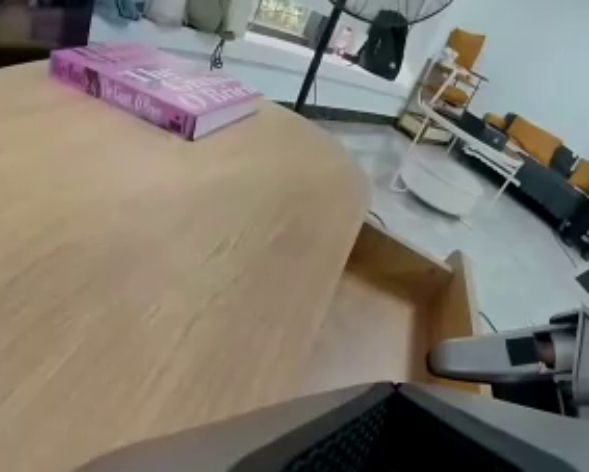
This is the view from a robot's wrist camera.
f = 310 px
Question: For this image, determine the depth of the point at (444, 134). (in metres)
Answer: 2.617 metres.

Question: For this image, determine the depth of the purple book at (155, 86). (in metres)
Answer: 0.345 metres.

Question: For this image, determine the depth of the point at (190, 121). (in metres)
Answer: 0.325 metres.

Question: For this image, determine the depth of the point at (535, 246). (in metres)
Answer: 1.597 metres.

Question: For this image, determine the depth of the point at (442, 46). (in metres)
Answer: 2.180 metres.

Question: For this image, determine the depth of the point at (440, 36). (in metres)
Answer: 2.083 metres.

